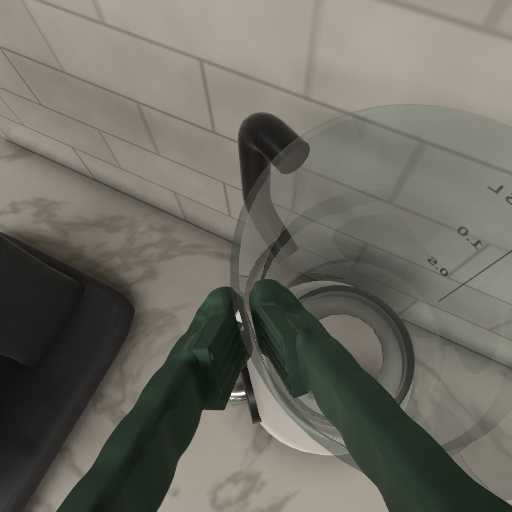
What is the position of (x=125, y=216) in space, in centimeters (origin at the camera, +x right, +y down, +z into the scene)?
(-17.9, -5.4, 56.6)

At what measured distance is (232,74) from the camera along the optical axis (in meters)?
0.266

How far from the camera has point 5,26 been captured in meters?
0.343

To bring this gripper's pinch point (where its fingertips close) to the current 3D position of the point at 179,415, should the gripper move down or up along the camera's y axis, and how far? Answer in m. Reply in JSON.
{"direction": "down", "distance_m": 0.021}

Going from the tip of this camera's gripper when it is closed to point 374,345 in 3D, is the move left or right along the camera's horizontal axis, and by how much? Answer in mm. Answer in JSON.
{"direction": "right", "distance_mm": 90}

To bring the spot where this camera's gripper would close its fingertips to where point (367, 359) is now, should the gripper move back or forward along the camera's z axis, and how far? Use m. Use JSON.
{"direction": "forward", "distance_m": 0.124}

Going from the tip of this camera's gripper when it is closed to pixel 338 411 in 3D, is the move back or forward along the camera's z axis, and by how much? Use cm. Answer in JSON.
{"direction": "back", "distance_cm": 6.4}

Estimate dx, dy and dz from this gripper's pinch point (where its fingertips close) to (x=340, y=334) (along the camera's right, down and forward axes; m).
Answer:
(0.065, 0.033, 0.131)

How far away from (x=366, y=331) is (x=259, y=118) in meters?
0.186

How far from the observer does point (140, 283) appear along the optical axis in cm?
53.0

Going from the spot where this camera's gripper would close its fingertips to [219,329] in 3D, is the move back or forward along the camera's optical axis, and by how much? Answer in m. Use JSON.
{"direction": "back", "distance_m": 0.031}

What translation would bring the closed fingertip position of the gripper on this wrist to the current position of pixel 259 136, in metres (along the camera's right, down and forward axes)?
(0.004, -0.080, 0.014)

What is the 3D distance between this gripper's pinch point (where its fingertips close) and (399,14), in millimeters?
148

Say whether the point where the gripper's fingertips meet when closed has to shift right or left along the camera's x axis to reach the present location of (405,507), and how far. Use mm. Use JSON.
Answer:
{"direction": "right", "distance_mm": 32}

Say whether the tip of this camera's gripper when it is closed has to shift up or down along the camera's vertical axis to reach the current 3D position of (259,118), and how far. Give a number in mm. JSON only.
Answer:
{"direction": "up", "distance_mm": 89}

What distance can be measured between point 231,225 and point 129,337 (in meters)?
0.185

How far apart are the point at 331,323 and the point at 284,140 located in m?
0.170

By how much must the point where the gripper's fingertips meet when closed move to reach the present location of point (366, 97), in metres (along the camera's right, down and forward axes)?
(0.064, -0.115, 0.057)

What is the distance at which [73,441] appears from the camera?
1.523ft

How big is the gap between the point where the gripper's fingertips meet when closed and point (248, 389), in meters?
0.212
